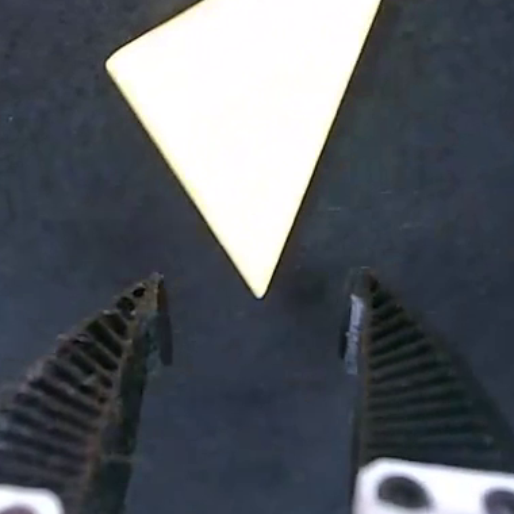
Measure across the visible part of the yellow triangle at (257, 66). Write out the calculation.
Actual span: about 4.3 cm
Edges: (157, 27), (341, 99)
Apparent span = sqrt((341 - 157)^2 + (99 - 27)^2) = 198 px
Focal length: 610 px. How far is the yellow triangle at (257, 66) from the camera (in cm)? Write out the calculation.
Distance = focal length * actual span / apparent span = 610 * 4.3 / 198 = 13.2 cm
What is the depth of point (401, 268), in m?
0.161
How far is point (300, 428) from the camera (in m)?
0.192
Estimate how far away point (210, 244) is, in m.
0.161
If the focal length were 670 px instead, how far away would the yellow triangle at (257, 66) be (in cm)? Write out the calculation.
Distance = focal length * actual span / apparent span = 670 * 4.3 / 198 = 14.6 cm
